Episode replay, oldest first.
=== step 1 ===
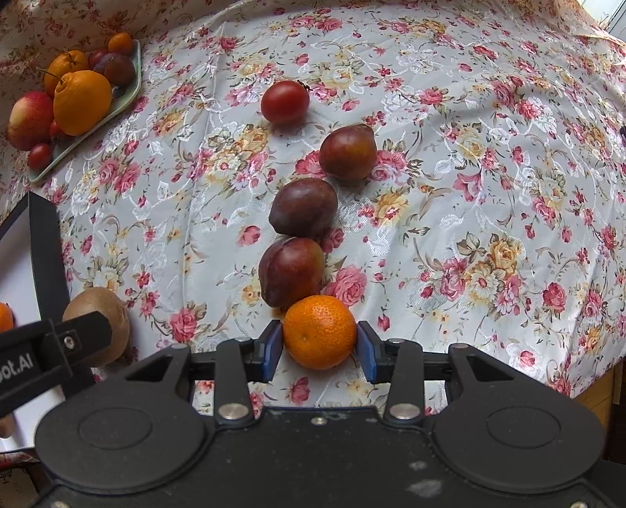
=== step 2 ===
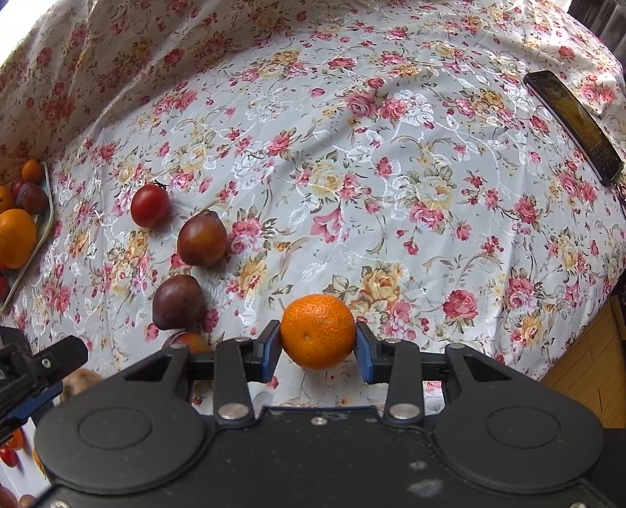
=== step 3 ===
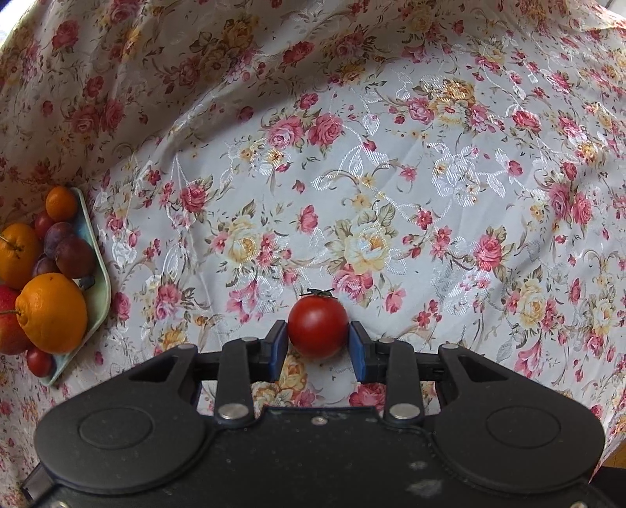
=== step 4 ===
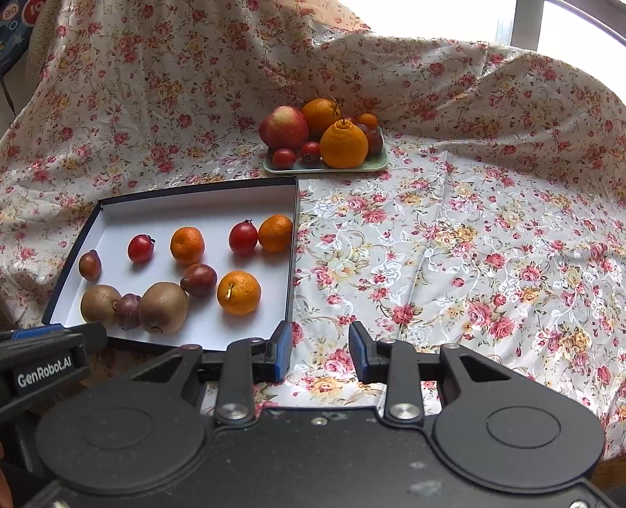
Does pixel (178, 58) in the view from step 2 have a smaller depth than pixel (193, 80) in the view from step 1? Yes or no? No
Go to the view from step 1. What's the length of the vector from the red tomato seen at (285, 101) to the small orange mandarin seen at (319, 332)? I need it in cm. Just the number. 14.9
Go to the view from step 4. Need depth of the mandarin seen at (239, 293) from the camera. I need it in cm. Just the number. 25.0
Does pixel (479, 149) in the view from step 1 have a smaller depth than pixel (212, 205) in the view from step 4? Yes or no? Yes
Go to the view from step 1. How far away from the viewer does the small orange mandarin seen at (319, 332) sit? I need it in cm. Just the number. 11.9
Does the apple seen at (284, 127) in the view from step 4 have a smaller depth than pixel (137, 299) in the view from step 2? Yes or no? No
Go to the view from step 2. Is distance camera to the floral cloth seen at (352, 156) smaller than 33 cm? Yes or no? Yes
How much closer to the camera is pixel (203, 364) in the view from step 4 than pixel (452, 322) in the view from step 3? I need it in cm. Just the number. 7.5
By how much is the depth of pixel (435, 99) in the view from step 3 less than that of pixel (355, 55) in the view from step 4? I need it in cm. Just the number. 22.0
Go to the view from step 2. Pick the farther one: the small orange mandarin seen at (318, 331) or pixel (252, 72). pixel (252, 72)
